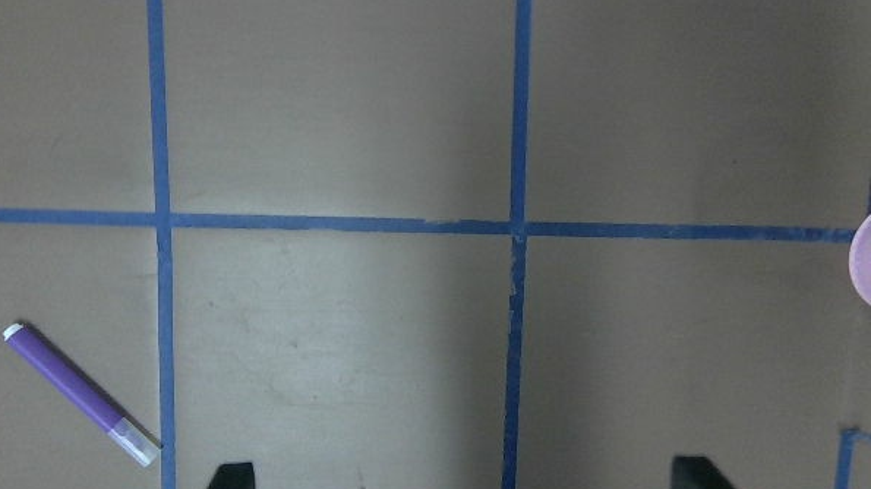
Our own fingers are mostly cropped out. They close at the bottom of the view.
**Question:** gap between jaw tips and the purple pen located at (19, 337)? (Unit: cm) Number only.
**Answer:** 41.1

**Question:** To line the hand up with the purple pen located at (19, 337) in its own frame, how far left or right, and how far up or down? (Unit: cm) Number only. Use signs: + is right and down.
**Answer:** -27.9, 5.0

